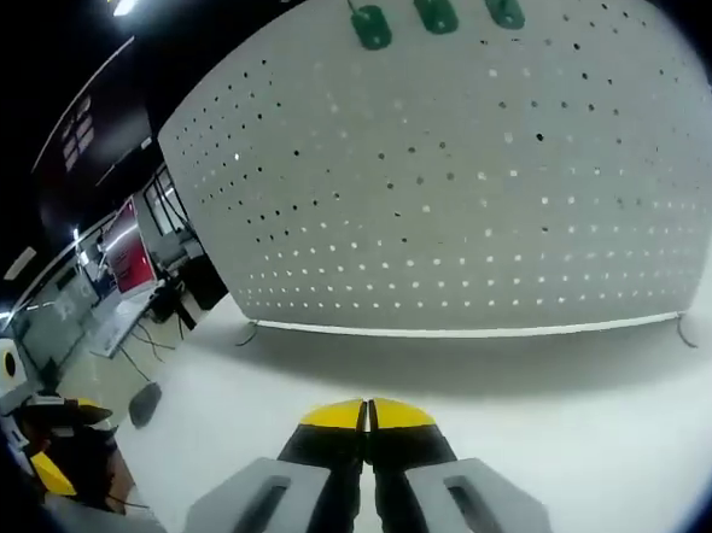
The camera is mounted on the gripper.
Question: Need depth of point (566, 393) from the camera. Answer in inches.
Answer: I'd estimate 6.0 inches.

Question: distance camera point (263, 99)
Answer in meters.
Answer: The camera is 0.194 meters from point (263, 99).

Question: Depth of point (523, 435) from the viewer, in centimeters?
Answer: That's 14.4 centimeters.

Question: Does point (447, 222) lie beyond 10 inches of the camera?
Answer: nope

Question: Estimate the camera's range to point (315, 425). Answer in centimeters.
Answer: It's roughly 7.5 centimeters from the lens.

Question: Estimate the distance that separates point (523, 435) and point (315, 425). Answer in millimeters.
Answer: The distance is about 189 millimeters.

